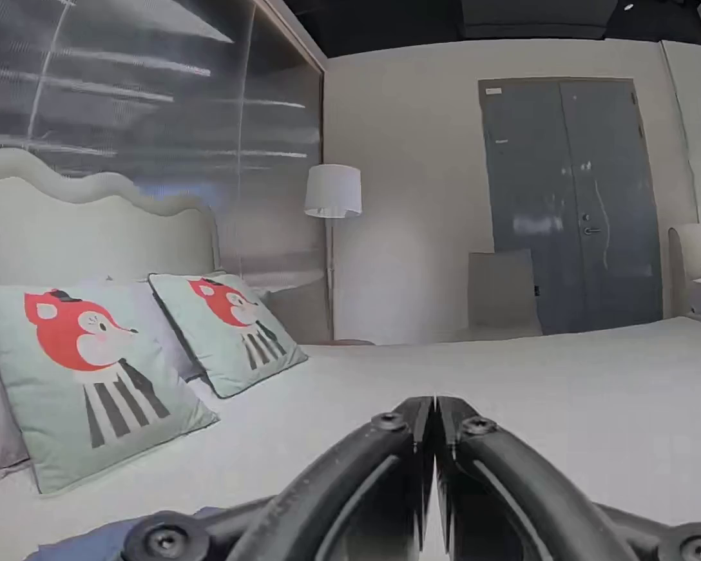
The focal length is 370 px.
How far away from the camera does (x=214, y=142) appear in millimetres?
1730

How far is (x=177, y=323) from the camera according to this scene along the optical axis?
95.1cm

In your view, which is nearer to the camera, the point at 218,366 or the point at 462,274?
the point at 218,366

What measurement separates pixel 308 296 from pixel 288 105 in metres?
1.405

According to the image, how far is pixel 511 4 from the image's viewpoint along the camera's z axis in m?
2.090

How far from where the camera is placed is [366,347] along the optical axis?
53.16 inches

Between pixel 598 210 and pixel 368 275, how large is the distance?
76.38 inches

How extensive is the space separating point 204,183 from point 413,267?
5.620 ft

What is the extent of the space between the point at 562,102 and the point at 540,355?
8.332 ft

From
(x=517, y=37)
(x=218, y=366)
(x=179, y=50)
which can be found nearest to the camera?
(x=218, y=366)

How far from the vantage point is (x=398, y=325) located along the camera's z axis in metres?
2.869

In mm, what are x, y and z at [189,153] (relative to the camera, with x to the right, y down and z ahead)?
(-764, -550, 1546)

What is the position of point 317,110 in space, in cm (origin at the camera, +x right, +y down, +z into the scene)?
(-34.0, -146.4, 299.8)

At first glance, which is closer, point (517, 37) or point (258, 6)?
point (258, 6)

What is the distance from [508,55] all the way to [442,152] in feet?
3.579

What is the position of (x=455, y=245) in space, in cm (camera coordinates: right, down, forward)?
(81.0, -27.3, 274.3)

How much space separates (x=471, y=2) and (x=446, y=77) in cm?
70.1

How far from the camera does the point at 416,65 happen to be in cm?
277.8

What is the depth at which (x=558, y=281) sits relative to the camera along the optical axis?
252.8 centimetres

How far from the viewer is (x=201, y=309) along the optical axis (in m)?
1.001

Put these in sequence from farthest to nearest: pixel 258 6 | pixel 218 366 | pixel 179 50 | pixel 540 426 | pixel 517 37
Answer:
1. pixel 517 37
2. pixel 258 6
3. pixel 179 50
4. pixel 218 366
5. pixel 540 426

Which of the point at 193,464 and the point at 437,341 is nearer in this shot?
the point at 193,464

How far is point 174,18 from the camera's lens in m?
1.311
